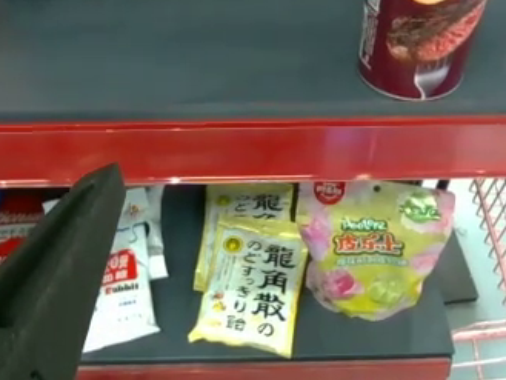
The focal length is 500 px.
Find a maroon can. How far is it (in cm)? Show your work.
Position in the image: (425, 6)
Endpoints: (363, 8), (482, 11)
Size in pixels = sqrt((482 - 363)**2 + (11 - 8)**2) = 119 px
Actual size ~ 6.3 cm
Depth = focal length * actual size / size in pixels = 500 * 6.3 / 119 = 26.5 cm
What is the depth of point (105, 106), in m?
0.307
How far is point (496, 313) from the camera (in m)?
1.150
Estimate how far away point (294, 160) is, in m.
0.314
